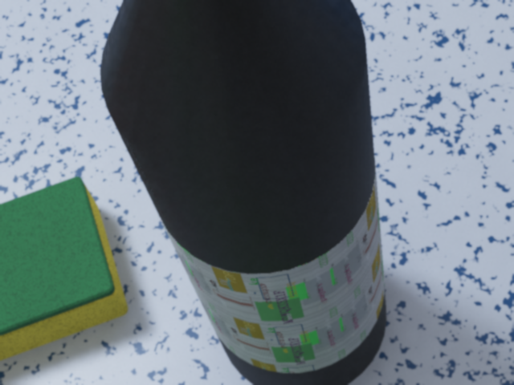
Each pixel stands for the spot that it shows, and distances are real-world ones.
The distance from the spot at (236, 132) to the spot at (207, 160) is 1.4 cm.
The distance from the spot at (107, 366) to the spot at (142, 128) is 25.1 cm.
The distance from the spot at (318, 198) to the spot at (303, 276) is 5.3 cm.
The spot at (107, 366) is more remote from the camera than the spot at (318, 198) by 19.4 cm.
